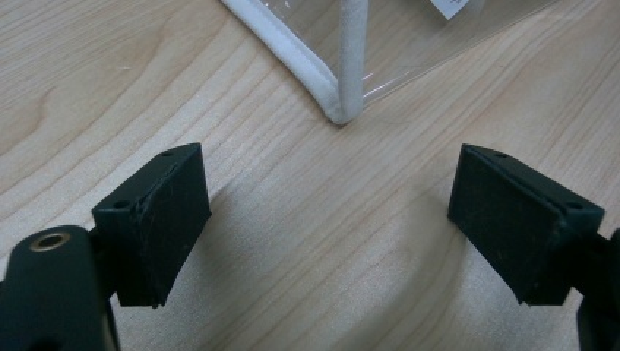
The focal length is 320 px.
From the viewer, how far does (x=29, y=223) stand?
0.329 feet

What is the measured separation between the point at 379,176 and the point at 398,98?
0.03m

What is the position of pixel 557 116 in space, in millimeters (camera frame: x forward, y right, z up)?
(120, 94, 23)

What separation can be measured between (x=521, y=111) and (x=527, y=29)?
0.05 meters

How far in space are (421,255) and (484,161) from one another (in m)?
0.04

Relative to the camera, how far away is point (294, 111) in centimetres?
11.9

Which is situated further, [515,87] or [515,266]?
[515,87]

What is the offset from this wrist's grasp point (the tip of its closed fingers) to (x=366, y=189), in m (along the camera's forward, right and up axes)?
(-0.001, 0.014, -0.009)

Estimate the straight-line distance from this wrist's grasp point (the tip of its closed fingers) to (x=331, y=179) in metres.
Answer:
0.006

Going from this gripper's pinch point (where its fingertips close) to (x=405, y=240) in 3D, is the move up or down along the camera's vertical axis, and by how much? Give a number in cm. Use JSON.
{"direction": "down", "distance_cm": 2.5}

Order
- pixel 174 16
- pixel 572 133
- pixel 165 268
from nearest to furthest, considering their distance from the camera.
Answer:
pixel 165 268 → pixel 572 133 → pixel 174 16

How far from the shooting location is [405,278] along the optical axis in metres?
0.10

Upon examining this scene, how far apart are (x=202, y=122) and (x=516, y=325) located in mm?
120

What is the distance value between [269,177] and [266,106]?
0.096 feet

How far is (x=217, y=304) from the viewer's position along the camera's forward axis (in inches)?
3.61

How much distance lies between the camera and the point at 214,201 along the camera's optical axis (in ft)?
0.34

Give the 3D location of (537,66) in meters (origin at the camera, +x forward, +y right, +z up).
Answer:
(0.130, 0.094, 0.045)

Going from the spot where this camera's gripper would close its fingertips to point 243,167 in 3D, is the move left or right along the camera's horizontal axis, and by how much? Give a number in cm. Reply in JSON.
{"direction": "left", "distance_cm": 2.8}

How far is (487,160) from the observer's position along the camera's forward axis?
0.08 meters

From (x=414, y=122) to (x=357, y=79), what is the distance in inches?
1.38

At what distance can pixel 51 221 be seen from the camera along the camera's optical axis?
0.10m

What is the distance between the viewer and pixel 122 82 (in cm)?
12.3

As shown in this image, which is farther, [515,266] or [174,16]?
[174,16]

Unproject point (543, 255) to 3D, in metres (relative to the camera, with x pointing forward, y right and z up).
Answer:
(0.062, 0.046, -0.016)

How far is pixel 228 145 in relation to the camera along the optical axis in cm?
11.3

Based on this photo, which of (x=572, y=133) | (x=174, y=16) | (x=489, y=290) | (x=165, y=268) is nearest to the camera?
(x=165, y=268)
